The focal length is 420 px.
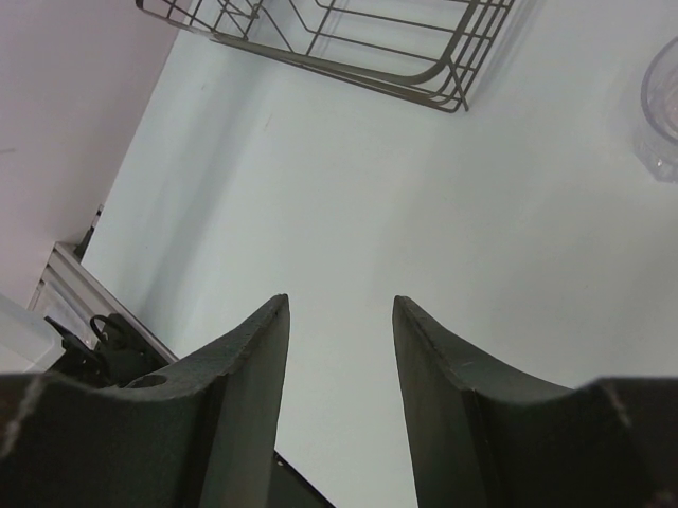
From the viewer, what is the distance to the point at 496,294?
1.139ft

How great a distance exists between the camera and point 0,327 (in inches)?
14.72

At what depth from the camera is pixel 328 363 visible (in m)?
0.414

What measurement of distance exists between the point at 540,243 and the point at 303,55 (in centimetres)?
32.3

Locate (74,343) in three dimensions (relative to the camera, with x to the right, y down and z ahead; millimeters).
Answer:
(-300, 97, 457)

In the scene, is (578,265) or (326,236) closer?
(578,265)

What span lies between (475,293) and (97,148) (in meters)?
0.630

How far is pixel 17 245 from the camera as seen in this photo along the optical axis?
64.7 cm

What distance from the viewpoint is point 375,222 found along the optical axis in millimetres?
412

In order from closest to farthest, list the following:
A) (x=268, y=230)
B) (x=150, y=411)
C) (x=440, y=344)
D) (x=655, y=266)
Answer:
1. (x=150, y=411)
2. (x=440, y=344)
3. (x=655, y=266)
4. (x=268, y=230)

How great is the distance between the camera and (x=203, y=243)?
525 mm

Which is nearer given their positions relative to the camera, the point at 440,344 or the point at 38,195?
the point at 440,344

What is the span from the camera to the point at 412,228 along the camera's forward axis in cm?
39.2

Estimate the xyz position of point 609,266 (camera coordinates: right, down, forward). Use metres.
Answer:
(0.202, 0.007, 0.311)

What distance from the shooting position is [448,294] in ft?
1.203

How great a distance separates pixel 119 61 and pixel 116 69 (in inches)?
0.48

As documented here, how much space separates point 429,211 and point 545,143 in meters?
0.111
